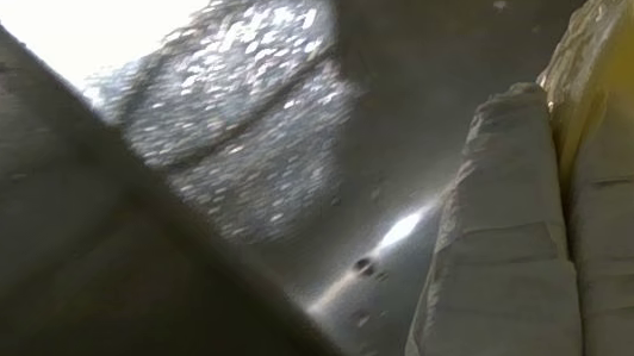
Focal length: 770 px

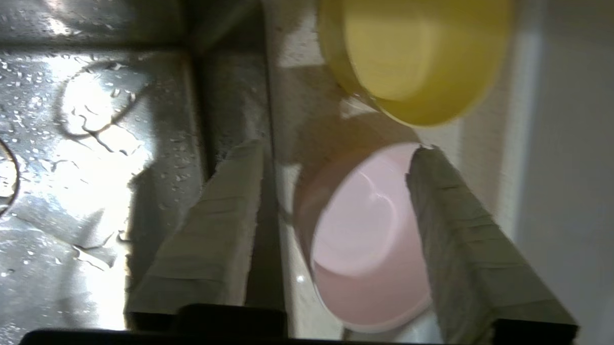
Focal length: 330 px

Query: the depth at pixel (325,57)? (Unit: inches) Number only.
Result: 7.9
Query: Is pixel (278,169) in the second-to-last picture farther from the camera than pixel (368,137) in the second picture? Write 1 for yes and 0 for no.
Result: 1
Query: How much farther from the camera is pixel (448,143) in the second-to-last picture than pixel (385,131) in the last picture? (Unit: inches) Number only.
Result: 4.6
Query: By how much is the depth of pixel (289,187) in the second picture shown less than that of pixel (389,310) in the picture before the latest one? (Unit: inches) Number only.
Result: 6.2
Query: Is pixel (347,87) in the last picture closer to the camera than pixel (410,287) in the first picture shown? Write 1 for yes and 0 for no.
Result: 1
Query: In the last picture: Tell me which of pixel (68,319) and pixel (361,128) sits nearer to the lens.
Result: pixel (361,128)
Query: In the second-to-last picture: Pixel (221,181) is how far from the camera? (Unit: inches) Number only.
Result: 14.3
